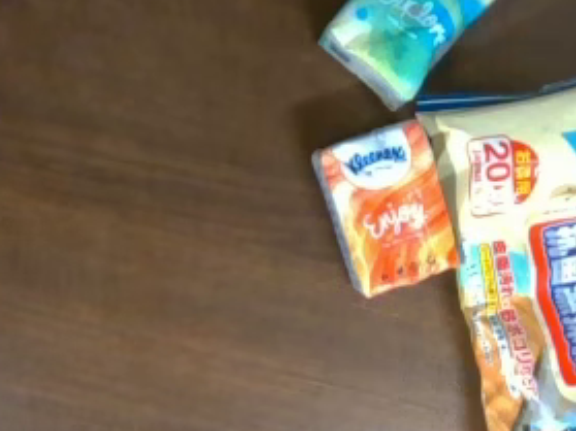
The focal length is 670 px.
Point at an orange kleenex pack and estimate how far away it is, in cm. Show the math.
Pixel: (378, 178)
Edges: (365, 134), (413, 283)
Size in pixels = sqrt((413 - 365)^2 + (283 - 134)^2) = 157 px
Actual size ≈ 7.6 cm
Distance = focal length * actual size / size in pixels = 670 * 7.6 / 157 = 32.4 cm
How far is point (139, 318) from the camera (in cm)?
33.9
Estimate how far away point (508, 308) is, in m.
0.337
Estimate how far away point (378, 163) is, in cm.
31.8
